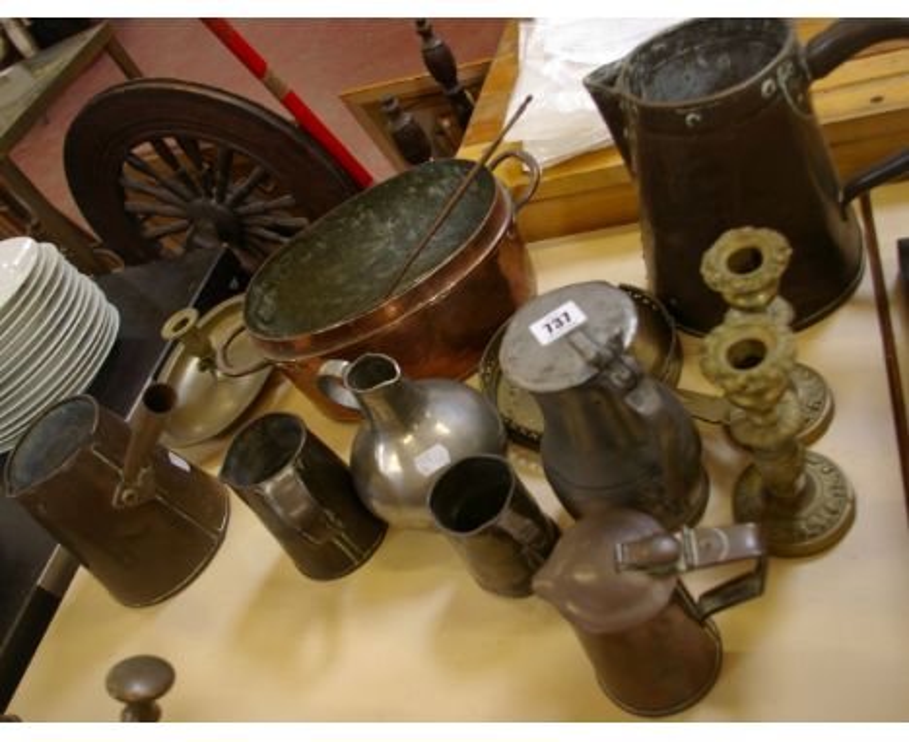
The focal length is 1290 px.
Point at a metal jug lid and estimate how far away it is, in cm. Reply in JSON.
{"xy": [603, 575], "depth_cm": 96.0}
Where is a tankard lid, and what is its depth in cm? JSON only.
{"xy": [566, 337], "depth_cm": 103.2}
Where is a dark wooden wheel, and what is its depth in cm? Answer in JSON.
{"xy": [197, 171], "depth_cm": 193.6}
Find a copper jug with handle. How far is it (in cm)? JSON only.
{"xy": [647, 603], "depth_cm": 94.7}
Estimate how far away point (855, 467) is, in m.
1.156
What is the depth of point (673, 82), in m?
1.183
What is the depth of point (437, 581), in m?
1.272
